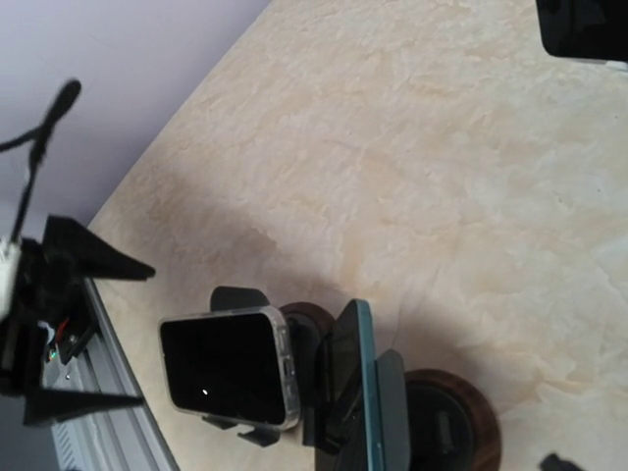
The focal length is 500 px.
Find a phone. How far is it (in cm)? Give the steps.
Location: (228, 360)
Opposite edges: (222, 312), (236, 422)
Span in the image = √((236 - 222)² + (422 - 312)²) = 111 px
Physical span ≈ 7.4 cm
Distance = focal length · physical span / span in the image = 500 · 7.4 / 111 = 33.3 cm
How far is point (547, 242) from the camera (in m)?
0.28
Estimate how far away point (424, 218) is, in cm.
35.0
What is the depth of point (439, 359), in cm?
28.4
